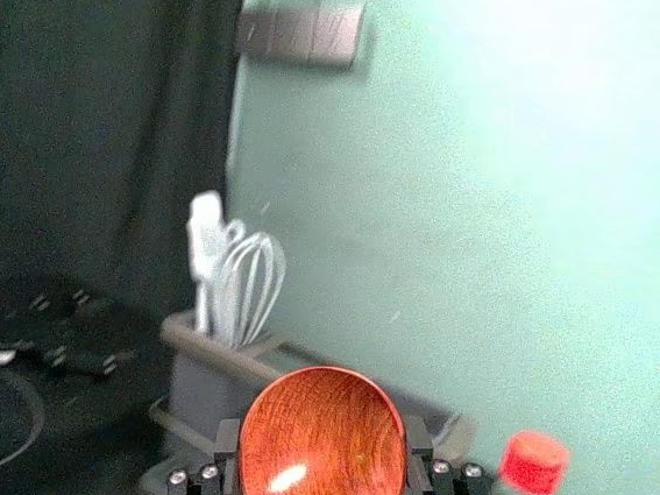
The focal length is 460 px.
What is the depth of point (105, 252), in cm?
89.7
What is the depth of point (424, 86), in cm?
78.1
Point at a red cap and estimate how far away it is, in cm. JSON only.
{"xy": [534, 462], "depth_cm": 25.4}
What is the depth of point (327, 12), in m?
0.805
